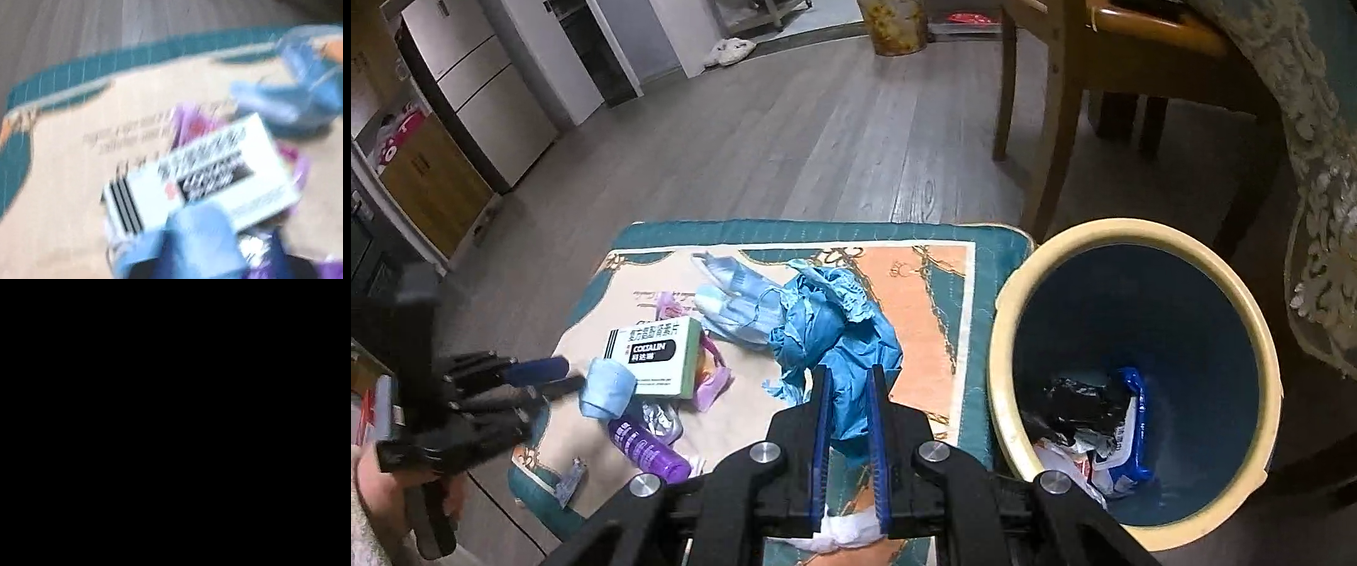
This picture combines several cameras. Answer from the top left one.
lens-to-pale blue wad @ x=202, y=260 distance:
0.14 m
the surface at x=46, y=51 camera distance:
0.75 m
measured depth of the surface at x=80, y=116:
0.29 m
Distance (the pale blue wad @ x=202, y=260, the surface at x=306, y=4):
0.80 m
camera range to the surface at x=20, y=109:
0.31 m
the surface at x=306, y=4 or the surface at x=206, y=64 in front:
The surface at x=206, y=64
